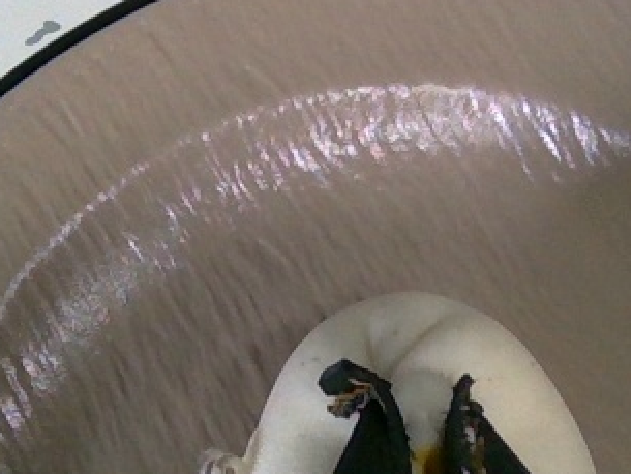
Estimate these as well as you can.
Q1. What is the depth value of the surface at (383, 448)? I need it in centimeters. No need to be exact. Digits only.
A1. 8

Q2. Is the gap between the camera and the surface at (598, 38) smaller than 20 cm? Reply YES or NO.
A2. YES

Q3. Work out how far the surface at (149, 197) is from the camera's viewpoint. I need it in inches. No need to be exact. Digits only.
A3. 6

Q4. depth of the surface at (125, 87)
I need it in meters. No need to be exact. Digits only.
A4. 0.16

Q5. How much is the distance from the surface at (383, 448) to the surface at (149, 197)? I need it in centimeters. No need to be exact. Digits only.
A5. 9

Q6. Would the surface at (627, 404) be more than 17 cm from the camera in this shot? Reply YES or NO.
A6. NO

